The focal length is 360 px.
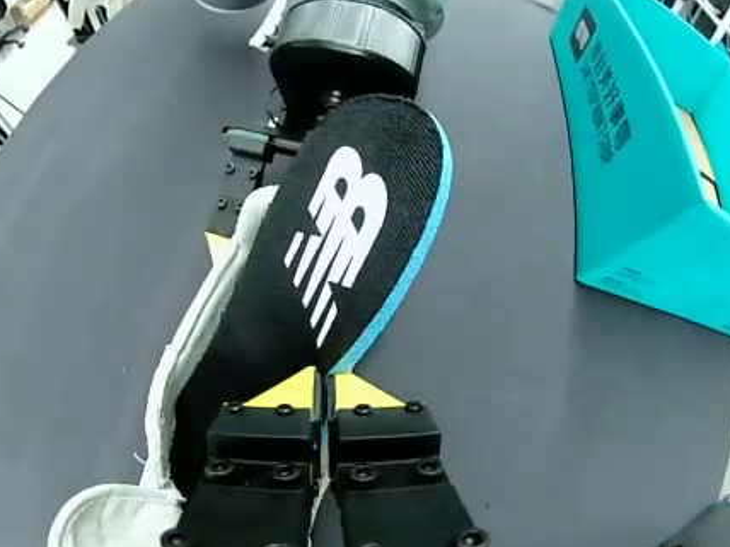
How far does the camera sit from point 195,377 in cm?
13.6

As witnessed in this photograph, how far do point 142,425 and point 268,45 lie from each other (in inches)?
10.81

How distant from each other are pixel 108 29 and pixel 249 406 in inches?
22.91

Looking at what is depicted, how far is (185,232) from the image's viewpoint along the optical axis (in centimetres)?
24.7

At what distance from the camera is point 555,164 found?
0.293 m

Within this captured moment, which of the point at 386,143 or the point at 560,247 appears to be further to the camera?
the point at 560,247

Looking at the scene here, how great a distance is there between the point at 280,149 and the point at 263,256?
0.327 feet

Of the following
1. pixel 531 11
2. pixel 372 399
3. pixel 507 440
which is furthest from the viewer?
pixel 531 11

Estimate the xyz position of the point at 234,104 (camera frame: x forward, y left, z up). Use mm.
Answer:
(289, 119, 156)

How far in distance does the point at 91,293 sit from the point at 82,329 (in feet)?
0.099

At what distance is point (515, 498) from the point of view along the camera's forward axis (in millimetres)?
203

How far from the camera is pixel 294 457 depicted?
0.076 meters

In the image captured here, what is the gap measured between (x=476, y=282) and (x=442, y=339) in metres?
0.050

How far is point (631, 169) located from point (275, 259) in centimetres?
24.5

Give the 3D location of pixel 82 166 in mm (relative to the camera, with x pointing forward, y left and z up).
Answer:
(259, 274, 99)

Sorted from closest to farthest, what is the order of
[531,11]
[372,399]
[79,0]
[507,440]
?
[372,399] → [507,440] → [531,11] → [79,0]

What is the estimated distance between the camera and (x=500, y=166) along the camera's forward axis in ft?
0.939

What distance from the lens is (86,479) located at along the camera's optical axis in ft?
0.580

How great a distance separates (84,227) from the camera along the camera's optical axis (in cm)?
24.0

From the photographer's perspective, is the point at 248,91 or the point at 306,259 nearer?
the point at 306,259

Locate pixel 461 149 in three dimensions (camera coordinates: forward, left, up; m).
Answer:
(0.289, -0.085, 0.105)

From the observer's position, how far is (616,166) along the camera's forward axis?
218 millimetres

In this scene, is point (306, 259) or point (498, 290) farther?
point (498, 290)
